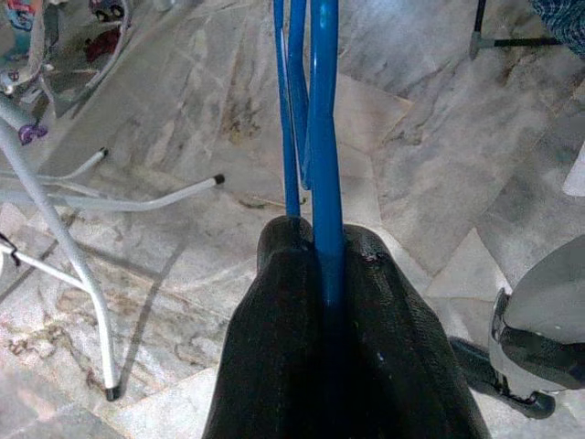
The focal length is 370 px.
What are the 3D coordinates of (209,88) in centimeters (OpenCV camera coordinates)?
(-28.8, -43.4, 123.0)

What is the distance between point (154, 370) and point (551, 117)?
3.586 ft

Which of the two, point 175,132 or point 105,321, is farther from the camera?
point 175,132

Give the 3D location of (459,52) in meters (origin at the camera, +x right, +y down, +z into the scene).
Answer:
(0.458, -0.466, 1.036)

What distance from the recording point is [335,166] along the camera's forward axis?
80 mm

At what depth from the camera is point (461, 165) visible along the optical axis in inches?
34.29

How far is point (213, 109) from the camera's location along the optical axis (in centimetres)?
117.5

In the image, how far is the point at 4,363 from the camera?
93.8cm

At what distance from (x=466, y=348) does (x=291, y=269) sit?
71.4 cm

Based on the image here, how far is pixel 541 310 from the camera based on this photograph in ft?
1.14

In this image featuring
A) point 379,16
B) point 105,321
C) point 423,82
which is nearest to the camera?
point 105,321

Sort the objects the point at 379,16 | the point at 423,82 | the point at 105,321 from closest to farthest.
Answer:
the point at 105,321, the point at 423,82, the point at 379,16

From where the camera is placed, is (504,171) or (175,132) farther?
(175,132)

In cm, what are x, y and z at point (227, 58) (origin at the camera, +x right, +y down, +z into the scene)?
(-24.1, -55.9, 128.5)

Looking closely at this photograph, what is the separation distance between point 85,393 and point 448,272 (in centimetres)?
85.3

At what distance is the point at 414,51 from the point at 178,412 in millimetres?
1116

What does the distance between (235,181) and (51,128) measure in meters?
0.85

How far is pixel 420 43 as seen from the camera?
3.571 feet

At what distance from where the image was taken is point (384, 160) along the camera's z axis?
3.038ft

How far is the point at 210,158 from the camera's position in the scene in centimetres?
107.6

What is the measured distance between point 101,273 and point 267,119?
0.63 meters

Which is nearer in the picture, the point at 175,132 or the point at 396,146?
the point at 396,146

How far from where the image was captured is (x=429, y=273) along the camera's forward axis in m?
0.77
